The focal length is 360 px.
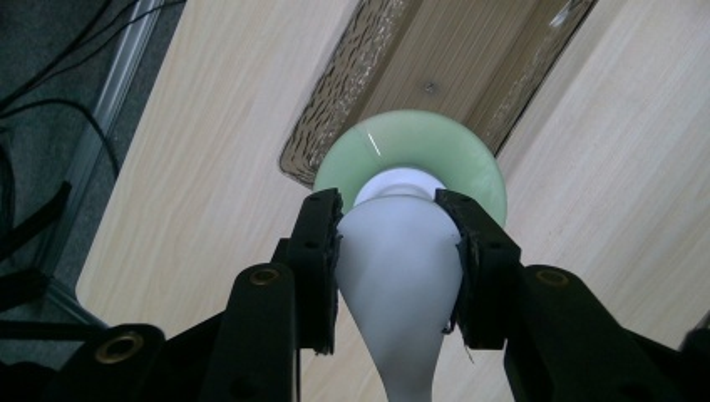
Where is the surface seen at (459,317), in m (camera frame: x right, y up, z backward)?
(0.025, -0.028, -0.088)

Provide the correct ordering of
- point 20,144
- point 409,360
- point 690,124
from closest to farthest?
point 409,360 → point 690,124 → point 20,144

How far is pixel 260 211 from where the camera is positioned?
40.3cm

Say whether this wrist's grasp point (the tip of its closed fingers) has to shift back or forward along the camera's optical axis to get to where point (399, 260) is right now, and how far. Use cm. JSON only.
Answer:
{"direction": "back", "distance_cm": 2.4}

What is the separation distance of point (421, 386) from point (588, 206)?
1.069 ft

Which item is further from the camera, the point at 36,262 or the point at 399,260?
the point at 36,262

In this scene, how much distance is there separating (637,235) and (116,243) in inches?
22.33

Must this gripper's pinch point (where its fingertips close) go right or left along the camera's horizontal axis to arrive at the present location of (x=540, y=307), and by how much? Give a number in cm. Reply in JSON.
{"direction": "right", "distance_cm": 2.4}

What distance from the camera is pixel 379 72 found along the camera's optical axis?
35.7 cm

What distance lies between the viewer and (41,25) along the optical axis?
1145 millimetres

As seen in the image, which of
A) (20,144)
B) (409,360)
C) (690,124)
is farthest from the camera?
(20,144)

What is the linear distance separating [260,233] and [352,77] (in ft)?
0.64

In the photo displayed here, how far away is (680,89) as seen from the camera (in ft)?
1.02

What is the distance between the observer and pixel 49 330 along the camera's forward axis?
1.12 metres

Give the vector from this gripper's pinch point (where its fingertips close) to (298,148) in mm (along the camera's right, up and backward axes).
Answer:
(-61, 56, -220)

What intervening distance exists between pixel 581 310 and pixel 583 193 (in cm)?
32.5

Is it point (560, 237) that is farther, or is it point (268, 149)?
point (268, 149)

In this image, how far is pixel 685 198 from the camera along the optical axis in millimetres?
322

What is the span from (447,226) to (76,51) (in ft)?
4.78

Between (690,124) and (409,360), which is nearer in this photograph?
(409,360)

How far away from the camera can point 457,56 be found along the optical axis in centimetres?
34.1

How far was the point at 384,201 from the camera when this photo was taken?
3.79 inches

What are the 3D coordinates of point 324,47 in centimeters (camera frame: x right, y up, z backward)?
(-3.1, 15.5, -36.6)

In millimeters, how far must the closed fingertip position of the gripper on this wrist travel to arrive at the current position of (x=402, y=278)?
28

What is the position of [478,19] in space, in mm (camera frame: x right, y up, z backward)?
(113, 168, -334)

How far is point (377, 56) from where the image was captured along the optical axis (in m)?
0.35

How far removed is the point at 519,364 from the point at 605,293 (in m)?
0.35
